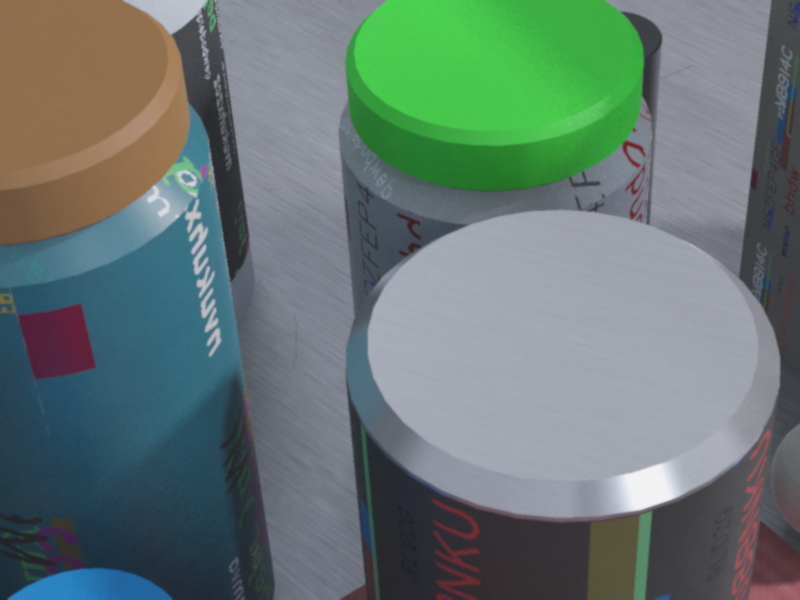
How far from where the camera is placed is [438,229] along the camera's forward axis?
346mm

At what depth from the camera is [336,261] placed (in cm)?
47.8

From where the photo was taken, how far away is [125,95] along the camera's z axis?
0.286m

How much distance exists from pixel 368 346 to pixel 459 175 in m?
0.057

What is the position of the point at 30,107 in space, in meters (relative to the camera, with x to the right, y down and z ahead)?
(-0.061, -0.032, 0.284)

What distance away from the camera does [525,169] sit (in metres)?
0.336

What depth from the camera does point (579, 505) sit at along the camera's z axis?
0.270 meters

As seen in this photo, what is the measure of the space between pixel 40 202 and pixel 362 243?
10.4cm

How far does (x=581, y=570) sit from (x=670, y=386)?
0.033 metres

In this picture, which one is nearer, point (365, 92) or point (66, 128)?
point (66, 128)

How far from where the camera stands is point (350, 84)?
1.144 ft

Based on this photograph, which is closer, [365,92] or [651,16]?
[365,92]

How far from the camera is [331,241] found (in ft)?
1.590

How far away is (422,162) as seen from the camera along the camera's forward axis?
33.9 centimetres

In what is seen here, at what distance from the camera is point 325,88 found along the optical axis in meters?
0.538

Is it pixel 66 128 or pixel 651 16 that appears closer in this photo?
pixel 66 128

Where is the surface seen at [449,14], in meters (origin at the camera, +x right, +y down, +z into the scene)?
(0.010, -0.060, 0.362)

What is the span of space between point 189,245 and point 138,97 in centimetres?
2.9

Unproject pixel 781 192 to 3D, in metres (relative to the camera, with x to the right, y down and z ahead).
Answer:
(0.092, -0.026, 0.415)

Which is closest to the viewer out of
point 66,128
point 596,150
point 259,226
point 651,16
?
point 66,128

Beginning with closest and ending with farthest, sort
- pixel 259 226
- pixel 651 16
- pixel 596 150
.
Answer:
pixel 596 150 < pixel 259 226 < pixel 651 16

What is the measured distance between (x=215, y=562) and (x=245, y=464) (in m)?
0.021
